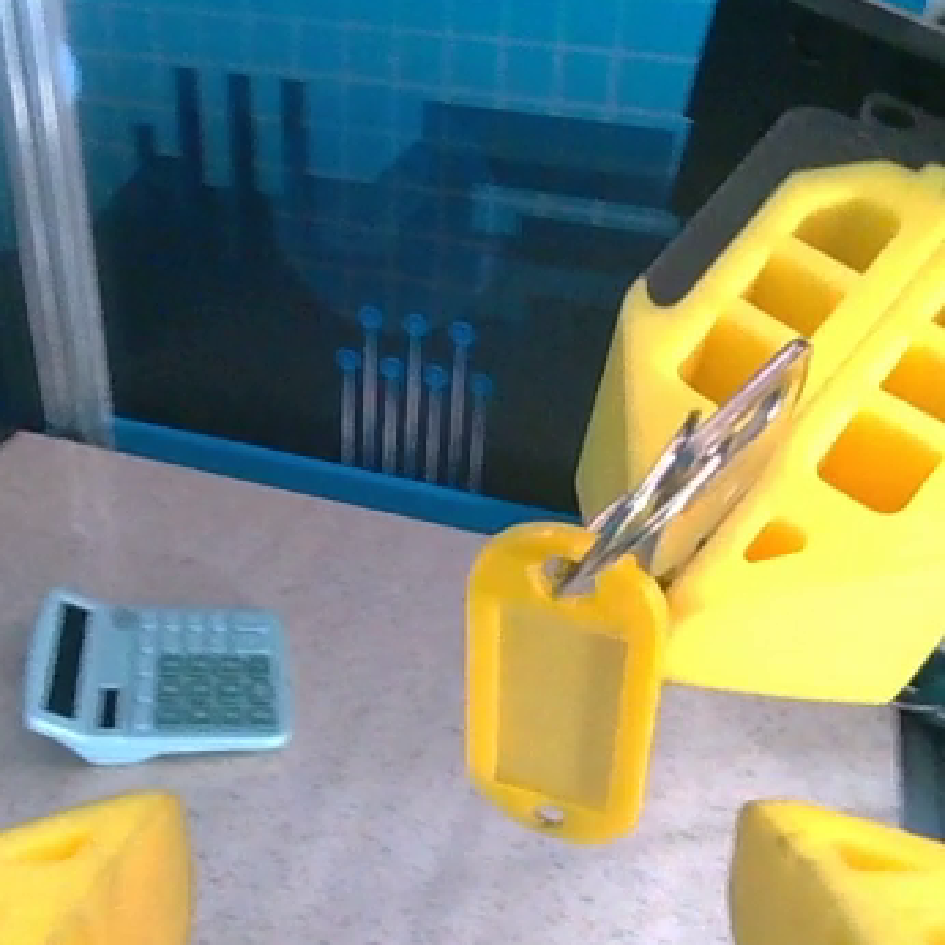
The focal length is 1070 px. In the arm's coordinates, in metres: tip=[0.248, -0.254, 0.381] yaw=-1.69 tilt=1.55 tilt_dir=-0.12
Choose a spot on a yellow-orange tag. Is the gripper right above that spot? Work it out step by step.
Yellow-orange tag: pixel (566, 681)
Going straight down, the gripper lands: below the image
Error right in the image: about 0.011 m
Error up in the image: about 0.023 m
Image right, in the arm's axes = (cos(yaw), sin(yaw)) = (cos(-1.69), sin(-1.69)) = (-0.119, -0.993)
Image up, in the arm's axes = (-sin(yaw), cos(yaw)) = (0.993, -0.119)
Move = error right * image right + error up * image up = 0.011 * (-0.119, -0.993) + 0.023 * (0.993, -0.119) = (0.022, -0.014) m
Goal = tip + move = (0.248, -0.254) + (0.022, -0.014) = (0.270, -0.268) m
Distance to move = sqrt(0.022^2 + (-0.014)^2) = 0.026 m
Lined up (within 0.02 m)? 0.026 >= 0.02, so no
